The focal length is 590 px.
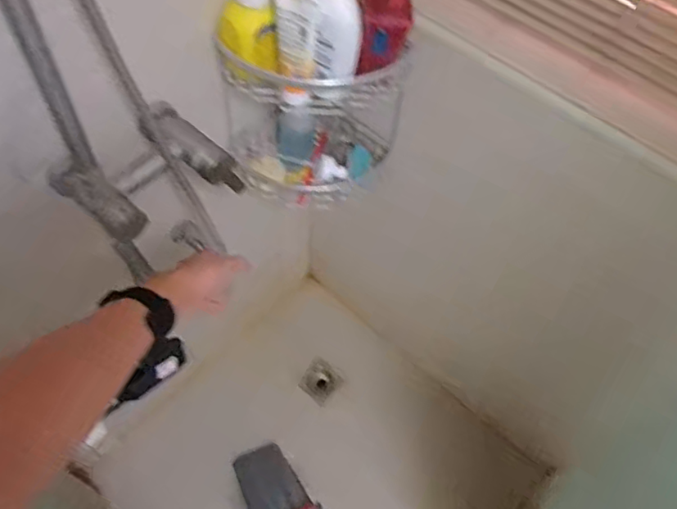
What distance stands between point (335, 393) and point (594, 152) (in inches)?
34.13

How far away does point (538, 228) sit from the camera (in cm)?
144.5

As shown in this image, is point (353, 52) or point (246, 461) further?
point (246, 461)

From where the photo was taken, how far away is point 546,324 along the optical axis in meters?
1.44

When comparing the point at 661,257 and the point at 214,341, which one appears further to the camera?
the point at 214,341

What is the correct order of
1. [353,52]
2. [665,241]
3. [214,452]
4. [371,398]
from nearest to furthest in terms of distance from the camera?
1. [353,52]
2. [665,241]
3. [214,452]
4. [371,398]

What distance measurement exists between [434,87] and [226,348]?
2.648 feet

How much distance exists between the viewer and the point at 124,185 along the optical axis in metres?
0.78

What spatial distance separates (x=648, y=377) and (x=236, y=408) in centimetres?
95.2

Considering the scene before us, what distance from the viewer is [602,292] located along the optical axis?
1368mm

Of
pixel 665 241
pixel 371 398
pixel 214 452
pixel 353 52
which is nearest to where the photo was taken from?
pixel 353 52

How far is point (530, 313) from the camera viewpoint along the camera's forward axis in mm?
1462

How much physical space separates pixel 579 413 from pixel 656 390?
174 millimetres

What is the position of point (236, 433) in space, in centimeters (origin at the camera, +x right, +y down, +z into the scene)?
(-24.9, 43.8, 145.0)

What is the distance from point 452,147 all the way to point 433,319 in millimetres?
449

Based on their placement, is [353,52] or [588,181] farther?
[588,181]

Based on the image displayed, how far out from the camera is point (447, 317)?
1545mm

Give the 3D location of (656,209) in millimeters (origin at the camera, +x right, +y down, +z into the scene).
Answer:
(696, -98, 1282)

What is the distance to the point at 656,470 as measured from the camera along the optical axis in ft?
3.93

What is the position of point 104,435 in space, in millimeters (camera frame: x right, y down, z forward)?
(-541, 418, 1368)

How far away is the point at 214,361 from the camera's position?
1.45m

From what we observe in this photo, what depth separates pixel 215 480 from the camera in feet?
4.55

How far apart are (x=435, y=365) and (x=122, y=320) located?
1.19 m
